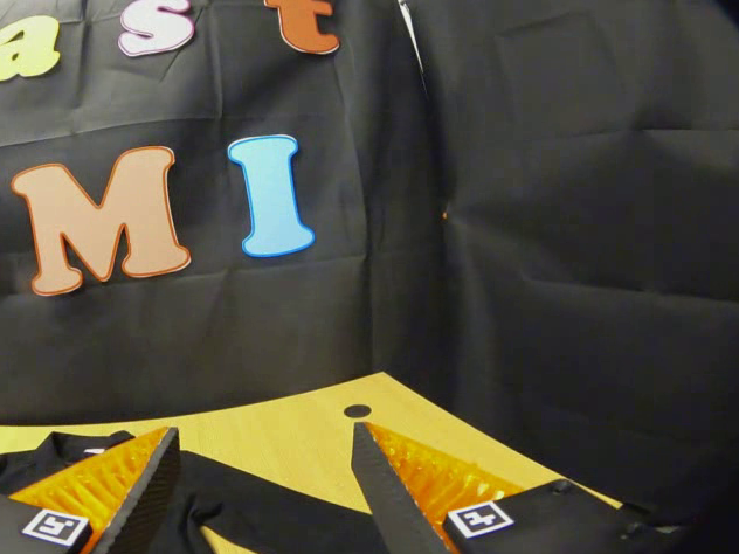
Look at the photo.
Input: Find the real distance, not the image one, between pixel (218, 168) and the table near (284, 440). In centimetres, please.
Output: 61.7 cm.
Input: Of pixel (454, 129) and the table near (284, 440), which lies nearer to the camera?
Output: The table near (284, 440).
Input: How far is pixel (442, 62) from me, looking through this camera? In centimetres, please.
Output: 89.1 cm.
